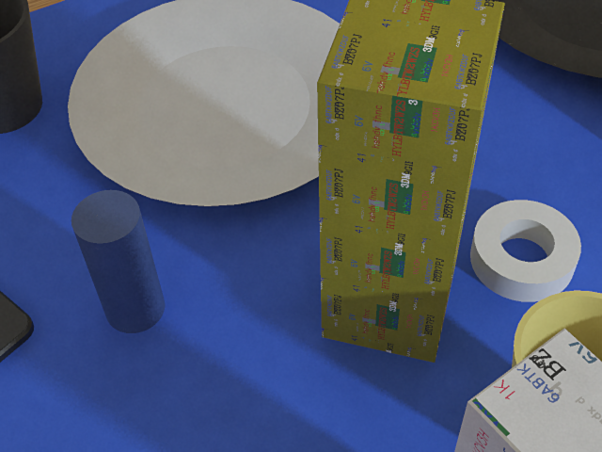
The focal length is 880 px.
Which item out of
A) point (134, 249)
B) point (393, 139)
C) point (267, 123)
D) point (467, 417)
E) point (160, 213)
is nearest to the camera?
point (467, 417)

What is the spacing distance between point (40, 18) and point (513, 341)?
44.2 cm

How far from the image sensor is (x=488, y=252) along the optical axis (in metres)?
0.517

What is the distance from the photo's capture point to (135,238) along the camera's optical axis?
455 millimetres

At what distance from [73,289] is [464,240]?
0.791ft

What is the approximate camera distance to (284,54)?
0.651 meters

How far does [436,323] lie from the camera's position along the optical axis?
46.2 centimetres

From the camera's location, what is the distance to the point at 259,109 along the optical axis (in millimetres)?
618

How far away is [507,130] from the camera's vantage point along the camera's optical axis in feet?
1.982

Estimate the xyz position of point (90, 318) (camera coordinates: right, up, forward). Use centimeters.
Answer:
(-12.4, -5.5, 51.9)

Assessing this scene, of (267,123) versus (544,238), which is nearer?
(544,238)

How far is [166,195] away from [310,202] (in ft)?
0.302

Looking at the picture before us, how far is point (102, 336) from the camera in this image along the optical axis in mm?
511

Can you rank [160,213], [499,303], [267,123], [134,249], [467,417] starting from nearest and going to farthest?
[467,417]
[134,249]
[499,303]
[160,213]
[267,123]

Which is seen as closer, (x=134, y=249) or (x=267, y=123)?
(x=134, y=249)

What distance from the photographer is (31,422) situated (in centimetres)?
47.9

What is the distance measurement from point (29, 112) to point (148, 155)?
3.83 inches

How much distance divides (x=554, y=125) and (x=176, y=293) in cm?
28.3

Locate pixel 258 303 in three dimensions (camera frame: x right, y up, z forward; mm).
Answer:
(-25, -46, 522)

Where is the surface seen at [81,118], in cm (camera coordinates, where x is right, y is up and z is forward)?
(-14.9, 7.3, 59.9)

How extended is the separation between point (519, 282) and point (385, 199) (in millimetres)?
146

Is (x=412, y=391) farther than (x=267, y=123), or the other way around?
(x=267, y=123)

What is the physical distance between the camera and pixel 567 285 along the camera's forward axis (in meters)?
0.524
